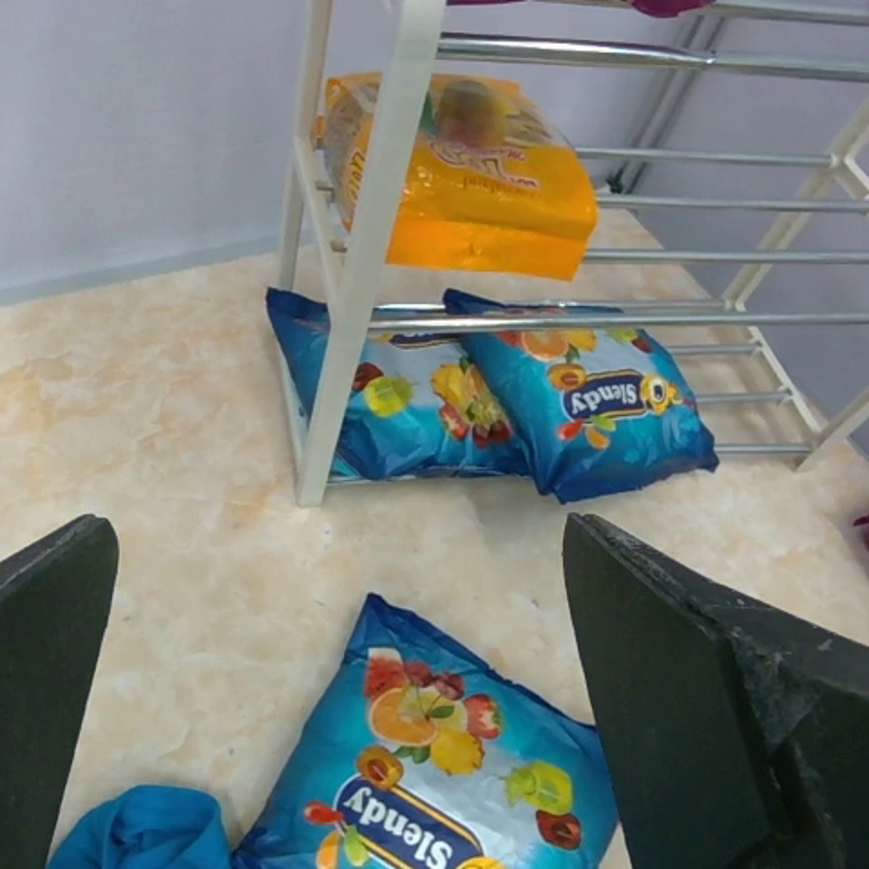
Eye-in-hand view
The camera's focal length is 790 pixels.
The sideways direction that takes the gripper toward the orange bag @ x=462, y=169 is right.
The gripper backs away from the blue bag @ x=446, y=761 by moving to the left.
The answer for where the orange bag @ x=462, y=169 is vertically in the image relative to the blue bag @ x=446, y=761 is up.
